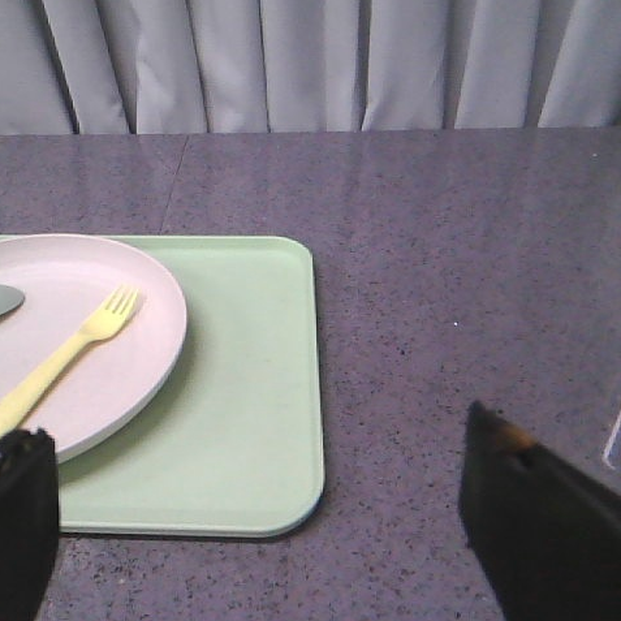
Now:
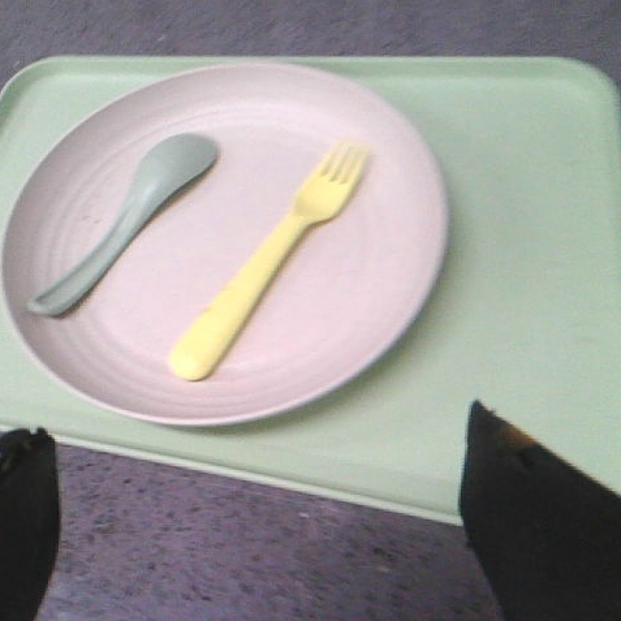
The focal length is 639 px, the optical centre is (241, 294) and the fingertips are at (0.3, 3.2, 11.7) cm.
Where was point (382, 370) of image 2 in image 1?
[135, 441]
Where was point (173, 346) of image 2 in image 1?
out of view
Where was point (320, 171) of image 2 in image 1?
[104, 306]
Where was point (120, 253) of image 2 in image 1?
out of view
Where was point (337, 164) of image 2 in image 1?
[117, 301]
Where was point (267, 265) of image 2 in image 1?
[52, 370]
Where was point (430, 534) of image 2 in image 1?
[162, 550]
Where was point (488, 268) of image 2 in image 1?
[221, 366]
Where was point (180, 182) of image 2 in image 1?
out of view
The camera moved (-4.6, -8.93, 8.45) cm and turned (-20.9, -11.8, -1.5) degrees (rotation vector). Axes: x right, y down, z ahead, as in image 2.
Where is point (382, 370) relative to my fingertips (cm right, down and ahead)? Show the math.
Match in image 1: (135, 441)
Lens distortion: small
Without the rotation = (135, 441) rotated by (20.9, 11.8, 1.5) degrees = (269, 203)
Shift in y = 203 - 370 = -167 px
Pixels from centre = 203 - 294 = -91 px
Depth = (focal length · move down - pixels from centre · move ahead) / shift = (639 · (-8.93) - (-91) · 8.45) / (-167) = (-5706.27 - (-768.95)) / (-167) = -4937.32 / (-167) = 29.6 cm
Right of the camera = (x - centre x) · depth / focal length = (382 - 241) · 29.6 / 639 = 6.5 cm
Down from the camera = (y - centre y) · depth / focal length = (370 - 294) · 29.6 / 639 = 3.5 cm
Offset = (right, down, depth) - fingertips = (6.5, 3.5, 29.6) - (0.3, 3.2, 11.7) = (6.2, 0.3, 17.9) cm
Is that point where the fingertips would close? no
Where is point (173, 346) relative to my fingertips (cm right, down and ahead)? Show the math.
Match in image 1: out of view, so can't triangulate
Estimated depth ≈ 30.5 cm
Right of the camera = (x - centre x) · depth / focal length = (173 - 241) · 30.5 / 639 = -3.2 cm
Down from the camera = (y - centre y) · depth / focal length = (346 - 294) · 30.5 / 639 = 2.5 cm
Offset = (right, down, depth) - fingertips = (-3.2, 2.5, 30.5) - (0.3, 3.2, 11.7) = (-3.5, -0.7, 18.8) cm
Is that point where the fingertips would close? no
